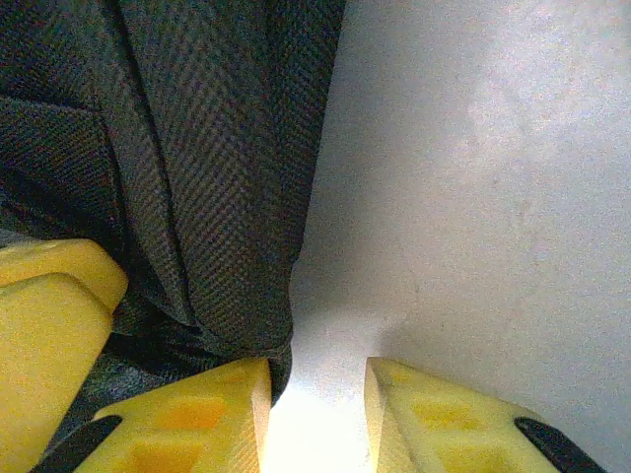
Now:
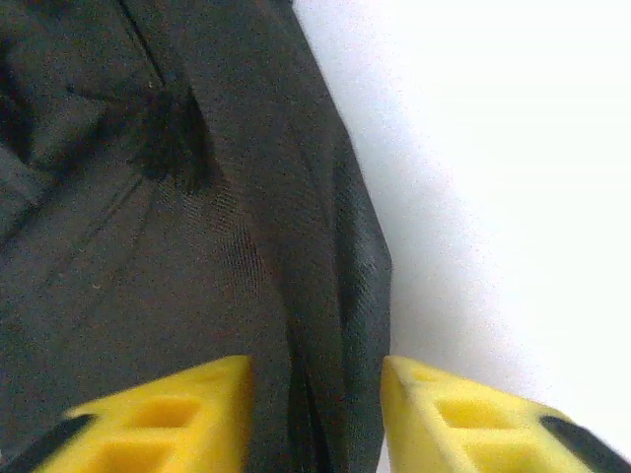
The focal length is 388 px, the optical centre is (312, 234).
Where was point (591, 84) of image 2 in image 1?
out of view
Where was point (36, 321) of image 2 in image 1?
out of view
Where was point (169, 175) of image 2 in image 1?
out of view
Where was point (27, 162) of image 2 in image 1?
out of view
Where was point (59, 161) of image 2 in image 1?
out of view
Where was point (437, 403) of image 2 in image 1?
on the gripper
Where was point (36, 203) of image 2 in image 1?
out of view
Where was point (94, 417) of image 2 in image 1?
on the gripper
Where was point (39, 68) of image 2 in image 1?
out of view
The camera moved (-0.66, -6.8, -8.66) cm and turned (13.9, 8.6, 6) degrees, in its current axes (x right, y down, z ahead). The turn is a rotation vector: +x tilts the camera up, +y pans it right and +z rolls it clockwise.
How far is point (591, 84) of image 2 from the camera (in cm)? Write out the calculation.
Match in image 1: out of view, so can't triangulate
Depth by eye ≈ 9.5 cm
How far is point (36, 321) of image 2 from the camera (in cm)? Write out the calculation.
Match in image 1: out of view, so can't triangulate
Depth by eye ≈ 20.9 cm
